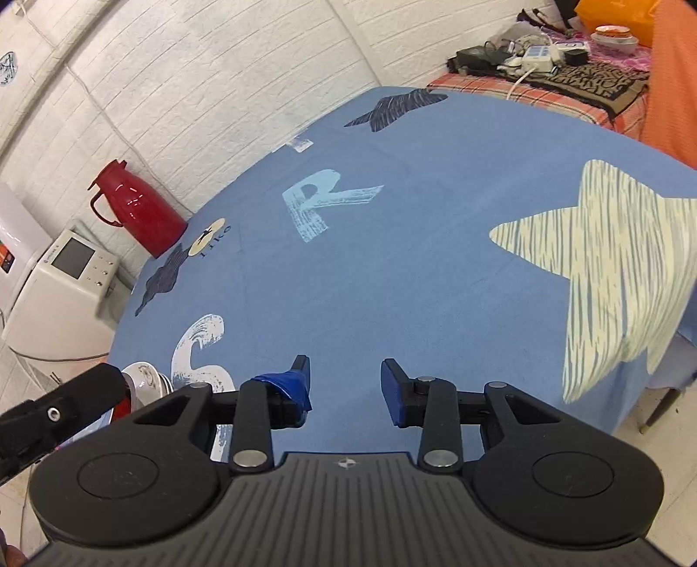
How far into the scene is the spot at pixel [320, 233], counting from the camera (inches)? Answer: 15.1 in
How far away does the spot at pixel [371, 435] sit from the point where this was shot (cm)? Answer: 19.0 cm
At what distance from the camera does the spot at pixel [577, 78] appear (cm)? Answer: 47.5 cm
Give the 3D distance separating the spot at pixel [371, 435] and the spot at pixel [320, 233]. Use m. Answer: 0.252 m
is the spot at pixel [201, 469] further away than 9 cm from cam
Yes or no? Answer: no
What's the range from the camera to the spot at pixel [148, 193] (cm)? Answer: 72.6 cm
